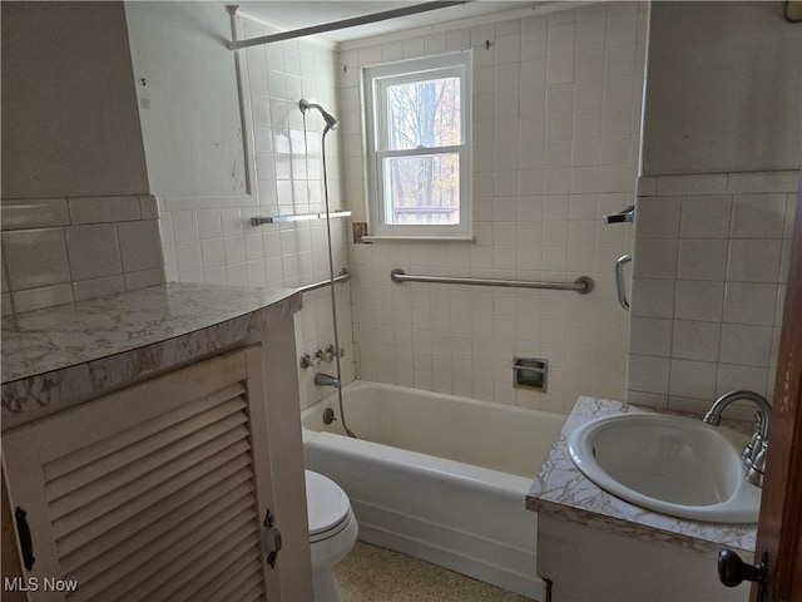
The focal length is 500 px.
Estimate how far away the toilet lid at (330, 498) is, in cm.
163.3
